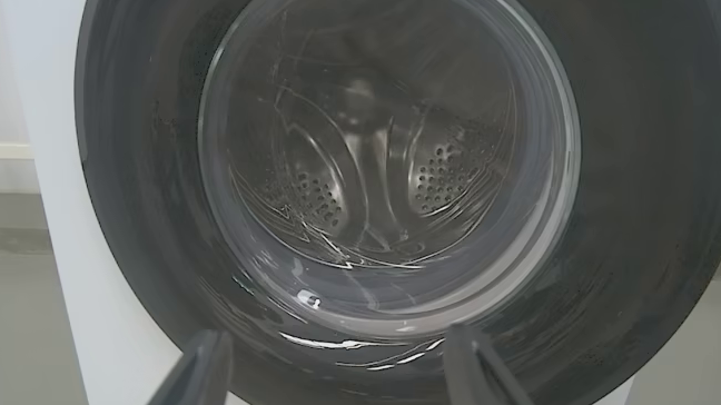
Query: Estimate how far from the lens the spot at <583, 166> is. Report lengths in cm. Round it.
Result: 47 centimeters
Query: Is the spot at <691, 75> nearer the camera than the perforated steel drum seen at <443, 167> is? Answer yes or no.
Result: yes
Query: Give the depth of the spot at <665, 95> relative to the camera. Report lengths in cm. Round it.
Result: 43 centimeters
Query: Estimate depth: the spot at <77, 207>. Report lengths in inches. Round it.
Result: 19 inches
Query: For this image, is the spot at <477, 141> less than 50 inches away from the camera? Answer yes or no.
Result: yes
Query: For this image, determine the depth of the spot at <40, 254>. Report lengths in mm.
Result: 1123 millimeters
